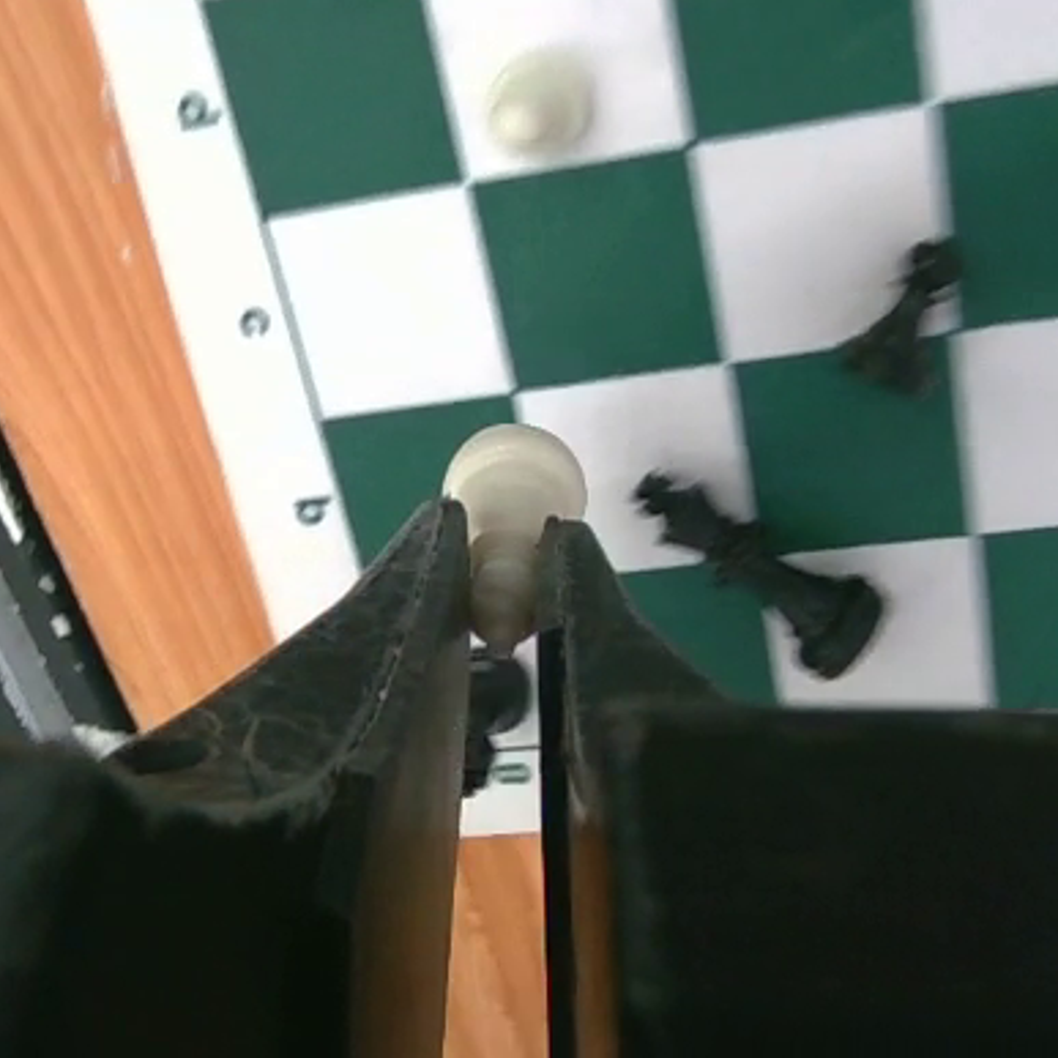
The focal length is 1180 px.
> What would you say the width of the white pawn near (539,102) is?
About 1.6cm across.
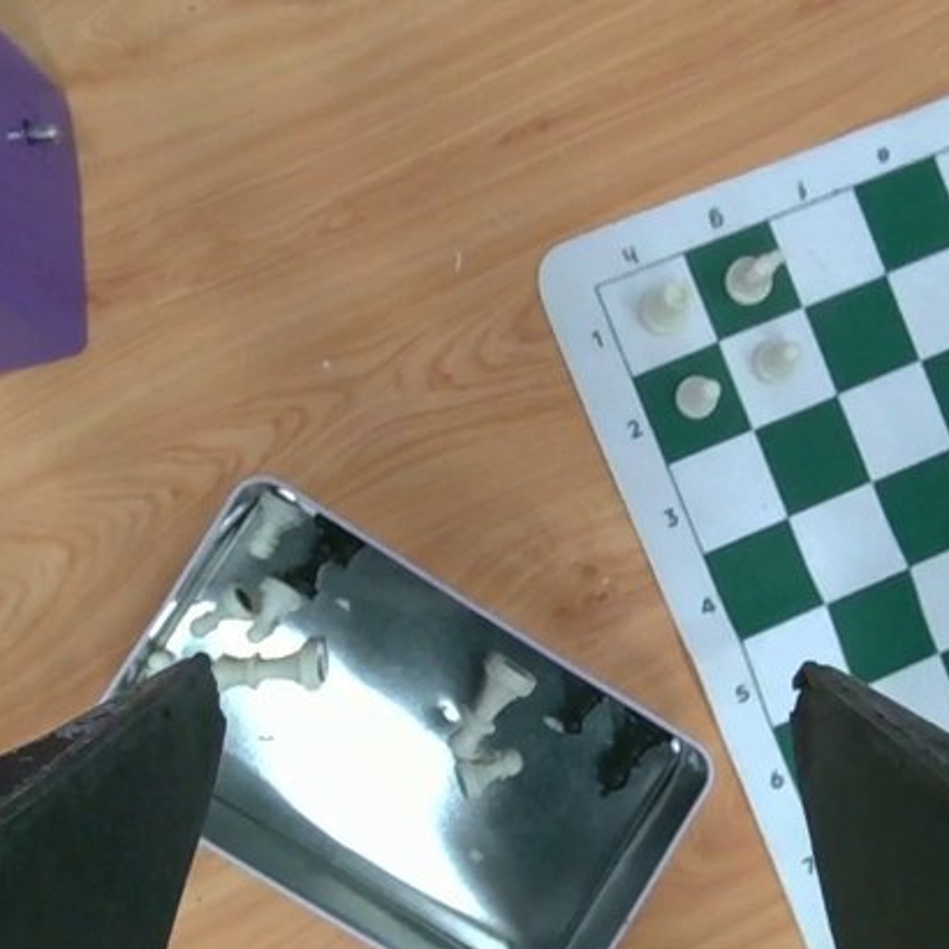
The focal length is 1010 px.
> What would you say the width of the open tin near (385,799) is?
About 12.1cm across.
